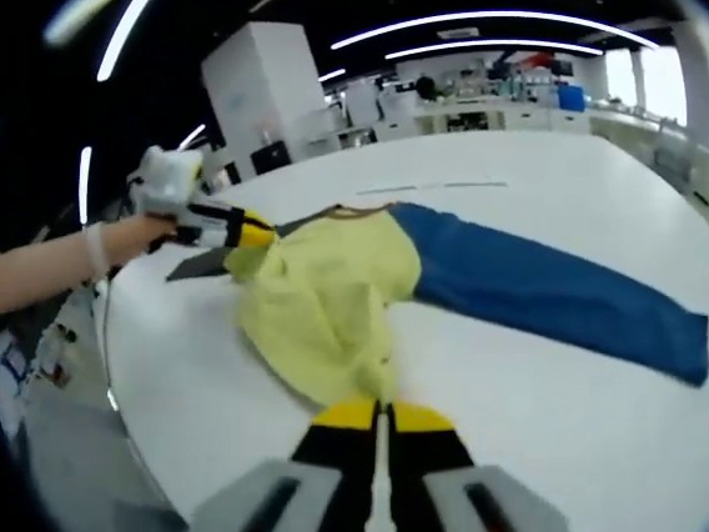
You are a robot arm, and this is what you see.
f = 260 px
<question>How far is it from the yellow cloth at (323,300) over to the blue sleeve at (554,294)?
(1) 206 mm (2) 373 mm</question>
<answer>(1)</answer>
<question>How far is it from point (241,264) over to point (472,68)?
(1) 6739 mm (2) 3428 mm</question>
<answer>(1)</answer>
<question>How far is it from point (513,458) over to point (497,154)?
(1) 372 mm (2) 644 mm</question>
<answer>(2)</answer>
